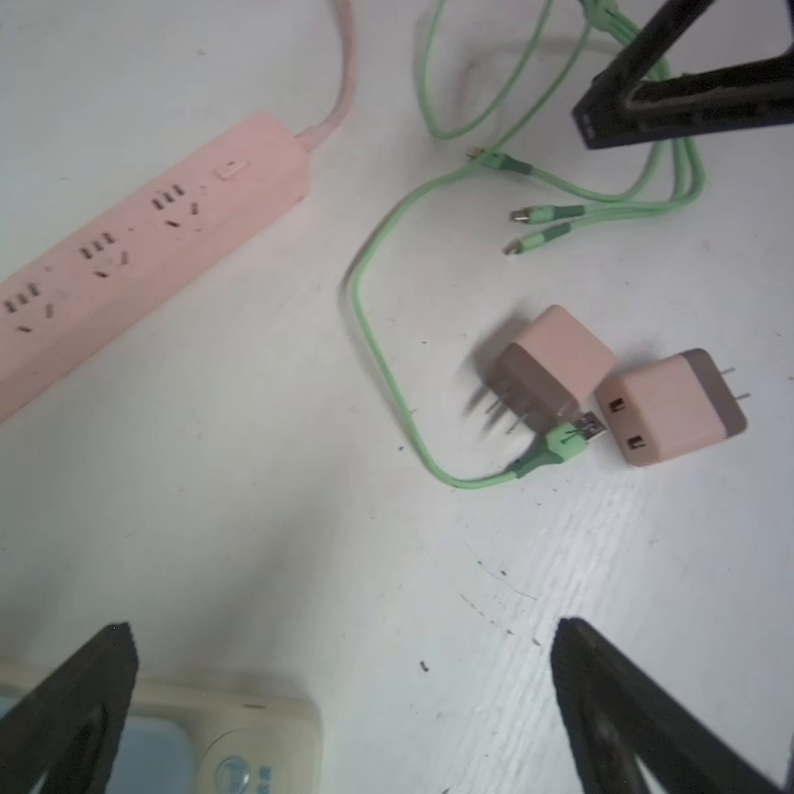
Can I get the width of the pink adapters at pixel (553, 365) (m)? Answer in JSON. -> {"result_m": 0.052}
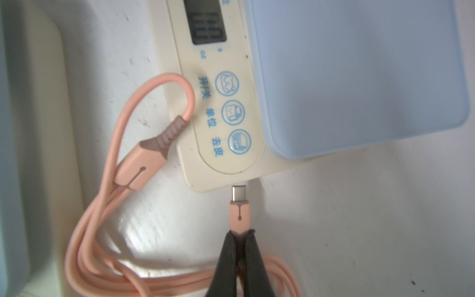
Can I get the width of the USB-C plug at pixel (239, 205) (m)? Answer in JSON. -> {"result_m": 0.010}
